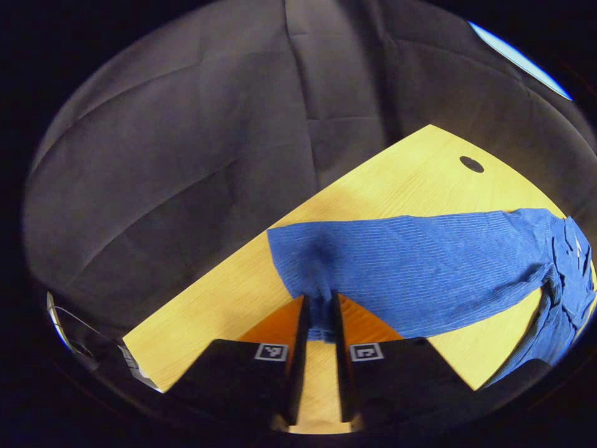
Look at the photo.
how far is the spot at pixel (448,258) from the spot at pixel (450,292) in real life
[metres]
0.041 m.
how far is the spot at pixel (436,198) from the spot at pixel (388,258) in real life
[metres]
0.133 m.
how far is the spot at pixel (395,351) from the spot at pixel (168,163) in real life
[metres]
0.506 m.
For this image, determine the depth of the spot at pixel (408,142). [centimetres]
30.8 cm.
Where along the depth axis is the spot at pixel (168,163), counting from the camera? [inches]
14.4 in.
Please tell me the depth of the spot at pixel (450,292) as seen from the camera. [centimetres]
12.8 cm.
